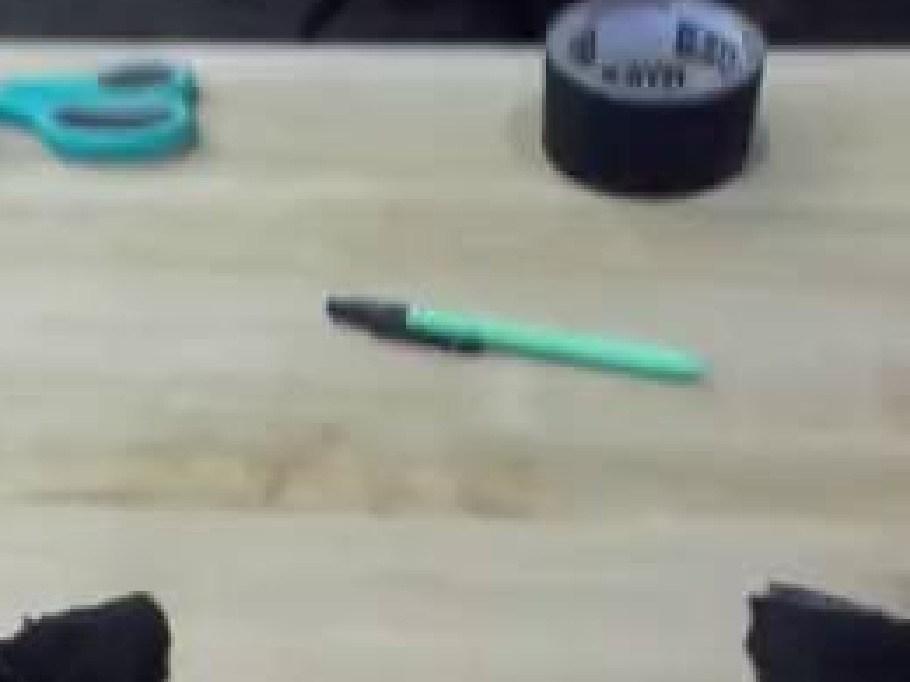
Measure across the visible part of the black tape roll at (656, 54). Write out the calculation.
True size ≈ 8.7 cm
Opposite edges: (549, 88), (758, 97)
Size in the image = √((758 - 549)² + (97 - 88)²) = 209 px
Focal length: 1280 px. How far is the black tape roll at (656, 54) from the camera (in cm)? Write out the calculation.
Distance = focal length · true size / size in the image = 1280 · 8.7 / 209 = 53.3 cm
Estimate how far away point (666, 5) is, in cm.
57.4
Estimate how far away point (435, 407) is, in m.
0.468
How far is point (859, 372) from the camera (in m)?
0.475
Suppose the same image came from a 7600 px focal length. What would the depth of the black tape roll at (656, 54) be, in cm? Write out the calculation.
Distance = focal length · true size / size in the image = 7600 · 8.7 / 209 = 316.4 cm
